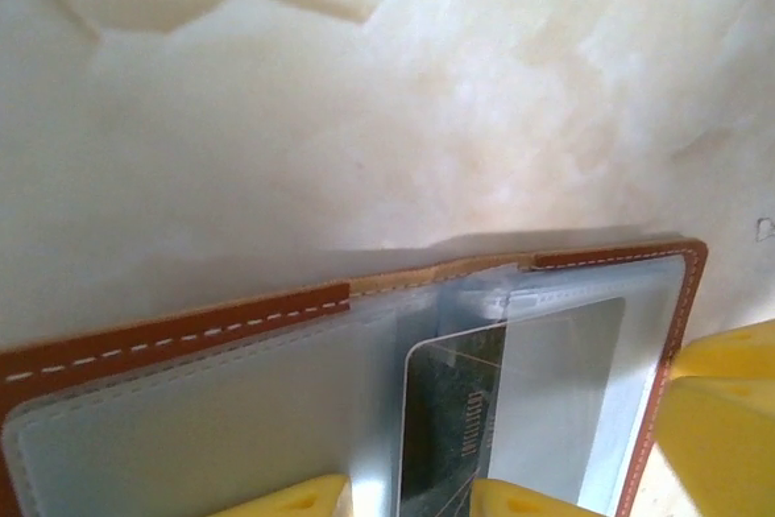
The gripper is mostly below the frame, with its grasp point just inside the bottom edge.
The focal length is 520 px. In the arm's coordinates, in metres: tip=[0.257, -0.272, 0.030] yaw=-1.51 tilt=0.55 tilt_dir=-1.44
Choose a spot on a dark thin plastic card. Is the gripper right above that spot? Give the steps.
Dark thin plastic card: at (436, 482)
Going straight down, the gripper lands at: (396, 483)
Gap right in the picture ≈ 0.009 m
Gap up in the picture ≈ -0.003 m
Picture right, in the arm's axes = (cos(yaw), sin(yaw)) = (cos(-1.51), sin(-1.51)) = (0.061, -0.998)
Picture up, in the arm's axes = (-sin(yaw), cos(yaw)) = (0.998, 0.061)
Move = gap right × picture right + gap up × picture up = 0.009 × (0.061, -0.998) + (-0.003) × (0.998, 0.061) = (-0.002, -0.009) m
Target = tip + move = (0.257, -0.272) + (-0.002, -0.009) = (0.255, -0.281) m
Distance to move = √((-0.002)² + (-0.009)²) = 0.009 m
Lined up (within 0.02 m)? 0.009 < 0.02, so yes
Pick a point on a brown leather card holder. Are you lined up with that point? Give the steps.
Brown leather card holder: at (181, 338)
Going straight down, the gripper lands at: (396, 483)
Gap right in the picture ≈ -0.032 m
Gap up in the picture ≈ 0.036 m
Picture right, in the arm's axes = (cos(yaw), sin(yaw)) = (cos(-1.51), sin(-1.51)) = (0.061, -0.998)
Picture up, in the arm's axes = (-sin(yaw), cos(yaw)) = (0.998, 0.061)
Move = gap right × picture right + gap up × picture up = -0.032 × (0.061, -0.998) + 0.036 × (0.998, 0.061) = (0.034, 0.034) m
Target = tip + move = (0.257, -0.272) + (0.034, 0.034) = (0.291, -0.238) m
Distance to move = √(0.034² + 0.034²) = 0.048 m
Lined up (within 0.02 m)? 0.048 ≥ 0.02, so no
